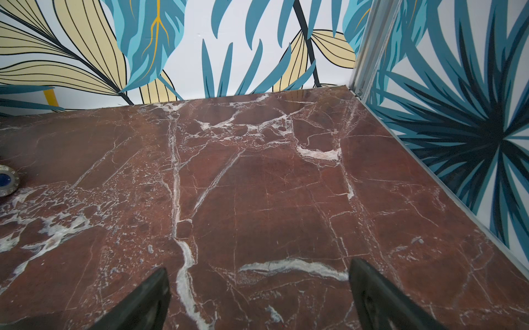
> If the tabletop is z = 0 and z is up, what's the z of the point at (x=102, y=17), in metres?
0.135 meters.
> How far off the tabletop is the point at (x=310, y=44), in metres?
0.072 meters.
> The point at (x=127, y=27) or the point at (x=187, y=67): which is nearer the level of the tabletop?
The point at (x=187, y=67).
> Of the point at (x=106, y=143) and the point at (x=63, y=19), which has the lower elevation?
The point at (x=106, y=143).
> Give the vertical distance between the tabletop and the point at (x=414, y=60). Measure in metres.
0.071 meters.
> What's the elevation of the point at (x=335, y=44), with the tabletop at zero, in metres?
0.068 meters.
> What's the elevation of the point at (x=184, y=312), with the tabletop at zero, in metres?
0.000 meters.
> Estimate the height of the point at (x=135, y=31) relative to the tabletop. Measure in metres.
0.112 meters.
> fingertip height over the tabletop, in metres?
0.089 meters.
